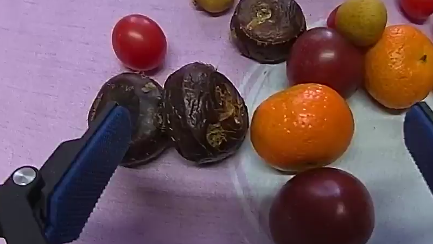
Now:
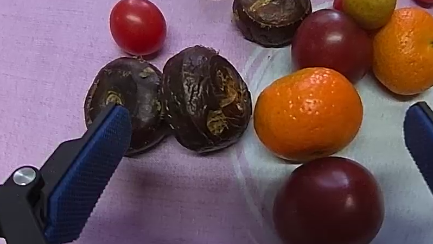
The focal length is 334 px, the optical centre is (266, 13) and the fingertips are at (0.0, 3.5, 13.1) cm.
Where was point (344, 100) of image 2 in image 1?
[336, 114]
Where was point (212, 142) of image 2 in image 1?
[211, 153]
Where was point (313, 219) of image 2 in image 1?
[307, 225]
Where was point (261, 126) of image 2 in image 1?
[258, 139]
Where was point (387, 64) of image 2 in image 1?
[378, 80]
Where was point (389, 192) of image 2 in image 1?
[380, 201]
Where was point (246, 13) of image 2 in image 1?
[243, 31]
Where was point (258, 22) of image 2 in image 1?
[255, 40]
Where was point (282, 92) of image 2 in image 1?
[278, 107]
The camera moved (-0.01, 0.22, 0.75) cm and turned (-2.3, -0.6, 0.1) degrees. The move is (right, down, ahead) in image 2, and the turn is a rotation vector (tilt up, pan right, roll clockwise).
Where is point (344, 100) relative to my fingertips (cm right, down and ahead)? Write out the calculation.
In image 1: (336, 114)
Lens distortion: small
Without the rotation = (336, 114) rotated by (2.3, 0.6, -0.1) degrees = (339, 100)
Shift in x = 339 - 344 = -5 px, too small to triangulate
Depth by eye ≈ 11.9 cm
Right of the camera ≈ 2.9 cm
Down from the camera ≈ 3.2 cm
From the fingertips = (right, down, depth) - fingertips = (2.9, 3.2, 11.9) - (0.0, 3.5, 13.1) = (2.9, -0.3, -1.2) cm
Would closing now pinch that exact spot? maybe
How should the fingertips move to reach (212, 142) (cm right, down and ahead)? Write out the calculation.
In image 1: (211, 153)
Lens distortion: too large to triangulate
Depth by eye ≈ 11.7 cm
Right of the camera ≈ -2.0 cm
Down from the camera ≈ 4.8 cm
From the fingertips = (right, down, depth) - fingertips = (-2.0, 4.8, 11.7) - (0.0, 3.5, 13.1) = (-2.0, 1.3, -1.4) cm
Would closing now pinch that exact spot? yes
